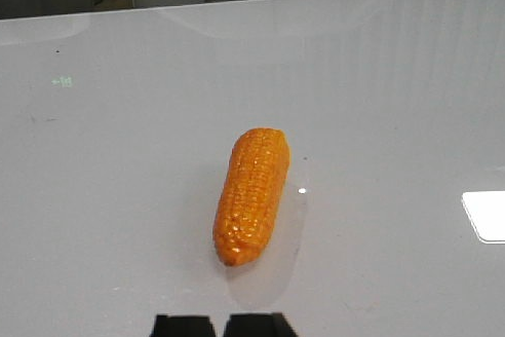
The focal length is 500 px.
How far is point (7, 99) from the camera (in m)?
0.596
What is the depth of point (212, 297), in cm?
31.5
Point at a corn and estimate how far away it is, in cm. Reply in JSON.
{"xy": [260, 160], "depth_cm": 35.6}
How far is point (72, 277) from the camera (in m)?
0.342
